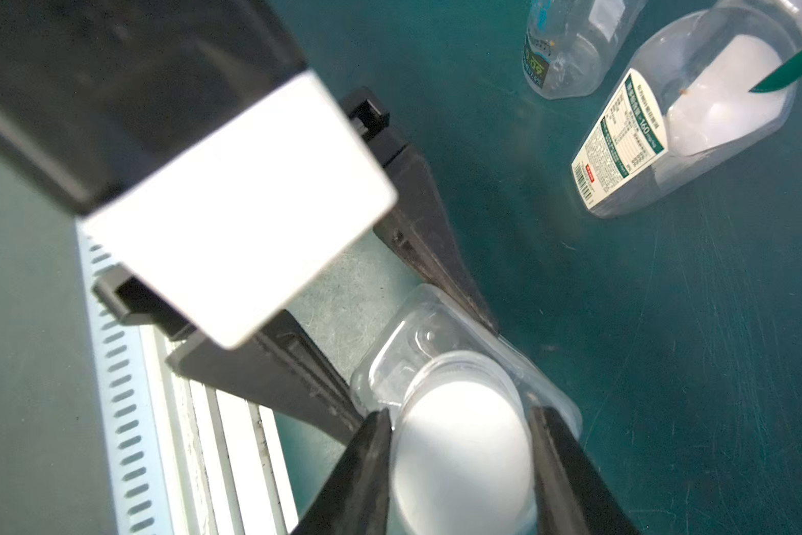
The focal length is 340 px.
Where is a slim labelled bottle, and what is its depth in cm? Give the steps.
Location: (705, 91)
Edge pixels: (706, 10), (788, 112)
Span in the image = √((788 - 706)² + (112 - 10)²) = 131 px
True span ≈ 5.4 cm
Depth = focal length · true span / span in the image = 340 · 5.4 / 131 = 14.0 cm
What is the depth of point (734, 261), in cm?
26.5
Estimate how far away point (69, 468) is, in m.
0.266
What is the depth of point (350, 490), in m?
0.066
